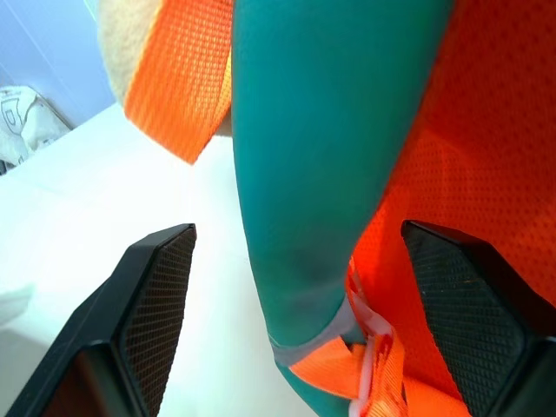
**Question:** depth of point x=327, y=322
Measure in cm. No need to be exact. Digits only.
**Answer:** 13

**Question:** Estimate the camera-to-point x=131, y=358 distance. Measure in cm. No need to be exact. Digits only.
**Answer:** 6

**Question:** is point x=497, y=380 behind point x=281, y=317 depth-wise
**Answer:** nope

